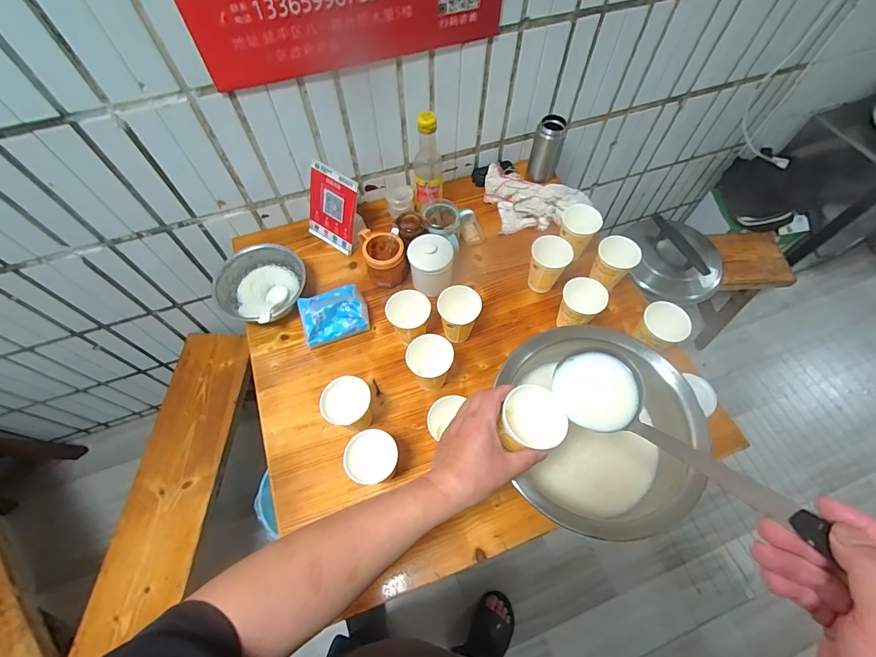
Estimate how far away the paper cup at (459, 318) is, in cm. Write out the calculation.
Endpoints: (460, 284), (460, 343)
Actual size ≈ 11.1 cm
Size in the image = 343 - 284 = 59 px
Focal length ≈ 400 px
Distance from the camera = focal length · actual size / size in the image = 400 · 11.1 / 59 = 75.3 cm
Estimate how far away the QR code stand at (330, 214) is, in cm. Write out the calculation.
Endpoints: (314, 161), (350, 255)
Actual size ≈ 21.5 cm
Size in the image = √((350 - 314)² + (255 - 161)²) = 101 px
Distance from the camera = focal length · actual size / size in the image = 400 · 21.5 / 101 = 85.1 cm
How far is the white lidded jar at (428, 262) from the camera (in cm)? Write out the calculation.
Endpoints: (429, 233), (429, 298)
Actual size ≈ 12.8 cm
Size in the image = 298 - 233 = 65 px
Distance from the camera = focal length · actual size / size in the image = 400 · 12.8 / 65 = 78.8 cm
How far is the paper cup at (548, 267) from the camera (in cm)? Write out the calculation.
Endpoints: (545, 235), (545, 293)
Actual size ≈ 11.7 cm
Size in the image = 293 - 235 = 58 px
Distance from the camera = focal length · actual size / size in the image = 400 · 11.7 / 58 = 80.7 cm
